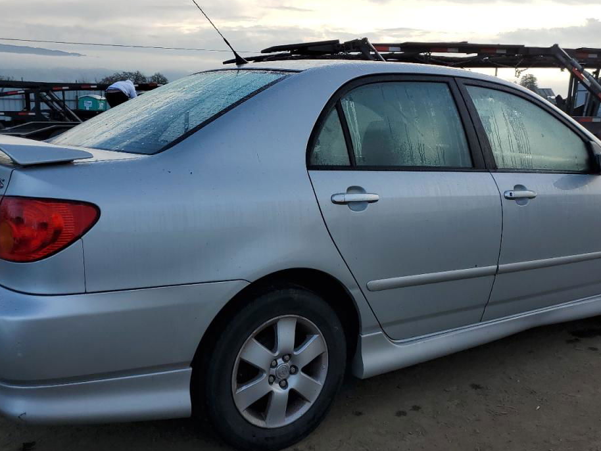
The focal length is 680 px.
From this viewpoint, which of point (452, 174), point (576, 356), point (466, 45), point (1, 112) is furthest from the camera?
point (1, 112)

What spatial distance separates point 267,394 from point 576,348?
2185mm

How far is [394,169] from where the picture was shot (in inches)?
116

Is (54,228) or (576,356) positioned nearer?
(54,228)

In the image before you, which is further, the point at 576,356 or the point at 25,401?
the point at 576,356

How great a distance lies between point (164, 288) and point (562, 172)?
234 cm

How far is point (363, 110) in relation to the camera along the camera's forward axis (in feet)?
9.67

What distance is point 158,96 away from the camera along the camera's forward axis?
10.7 ft

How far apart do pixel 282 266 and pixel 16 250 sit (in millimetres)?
906

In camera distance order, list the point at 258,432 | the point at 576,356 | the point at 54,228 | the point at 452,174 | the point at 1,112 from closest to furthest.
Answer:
the point at 54,228 → the point at 258,432 → the point at 452,174 → the point at 576,356 → the point at 1,112

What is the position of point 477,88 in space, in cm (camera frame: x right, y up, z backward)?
(88, 68, -341)

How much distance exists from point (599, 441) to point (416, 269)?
41.2 inches

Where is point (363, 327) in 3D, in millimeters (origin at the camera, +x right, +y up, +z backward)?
(269, -433, -2880)

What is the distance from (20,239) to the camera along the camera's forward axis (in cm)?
218

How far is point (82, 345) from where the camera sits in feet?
7.17

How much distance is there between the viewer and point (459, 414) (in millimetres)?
3089

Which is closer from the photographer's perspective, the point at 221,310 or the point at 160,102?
the point at 221,310

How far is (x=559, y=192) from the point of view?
3.52 meters

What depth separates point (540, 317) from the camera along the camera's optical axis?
11.9 ft

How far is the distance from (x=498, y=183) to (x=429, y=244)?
56 cm

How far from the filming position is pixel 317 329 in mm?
2704

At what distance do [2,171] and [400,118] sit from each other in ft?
5.45

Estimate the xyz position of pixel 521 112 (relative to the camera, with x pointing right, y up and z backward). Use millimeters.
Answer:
(1155, 593, -3568)
